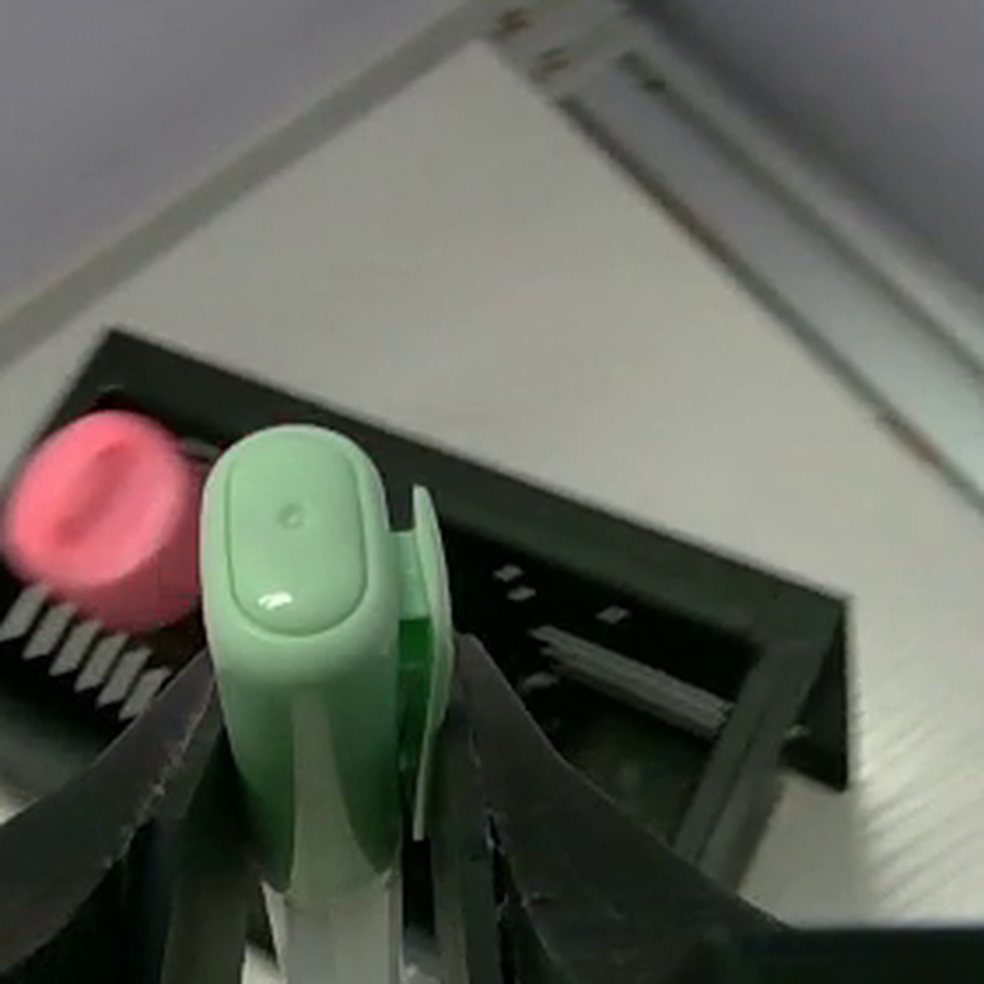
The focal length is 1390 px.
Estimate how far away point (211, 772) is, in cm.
11.3
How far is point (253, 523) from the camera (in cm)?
10.7
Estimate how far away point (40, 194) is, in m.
0.527
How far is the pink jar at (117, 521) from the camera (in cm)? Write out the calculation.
Real size ≈ 4.2 cm
Opposite edges: (69, 605), (169, 431)
Size in pixels = sqrt((169 - 69)^2 + (605 - 431)^2) = 201 px
Depth = focal length * real size / size in pixels = 1390 * 4.2 / 201 = 29.0 cm
